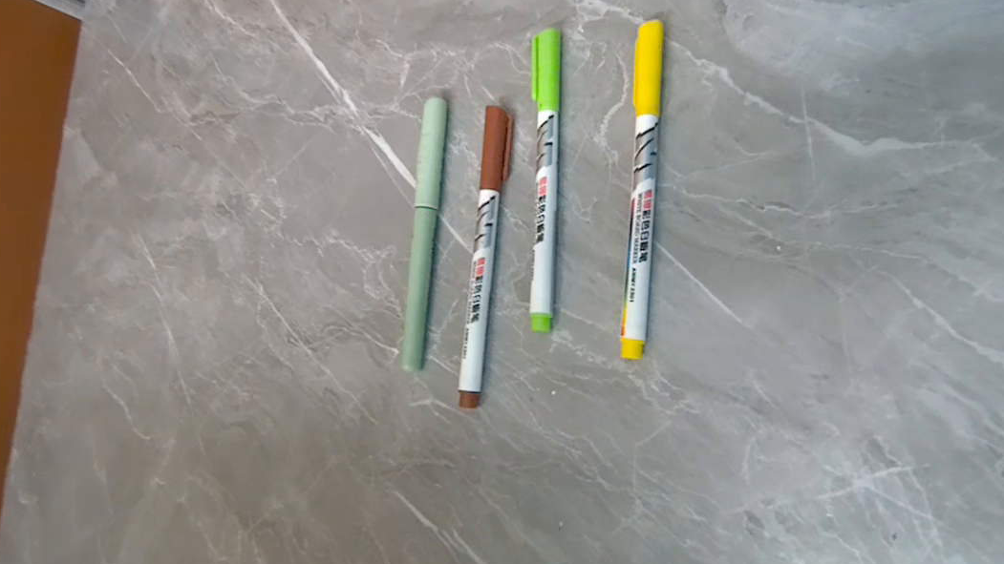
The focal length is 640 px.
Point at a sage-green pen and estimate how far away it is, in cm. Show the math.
Position in the image: (432, 139)
Edges: (411, 370), (436, 96)
Apparent size = sqrt((436 - 411)^2 + (370 - 96)^2) = 275 px
True size: about 13.7 cm
Distance = focal length * true size / apparent size = 640 * 13.7 / 275 = 31.9 cm
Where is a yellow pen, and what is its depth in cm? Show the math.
Position in the image: (649, 52)
Edges: (633, 359), (650, 21)
Apparent size = sqrt((650 - 633)^2 + (359 - 21)^2) = 338 px
True size: about 14.2 cm
Distance = focal length * true size / apparent size = 640 * 14.2 / 338 = 26.9 cm
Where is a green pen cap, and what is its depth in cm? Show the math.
Position in the image: (546, 48)
Edges: (546, 30), (546, 110)
Apparent size = 110 - 30 = 80 px
True size: about 3.9 cm
Distance = focal length * true size / apparent size = 640 * 3.9 / 80 = 31.2 cm
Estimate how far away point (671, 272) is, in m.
0.276
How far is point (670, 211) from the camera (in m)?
0.282
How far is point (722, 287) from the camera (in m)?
0.263
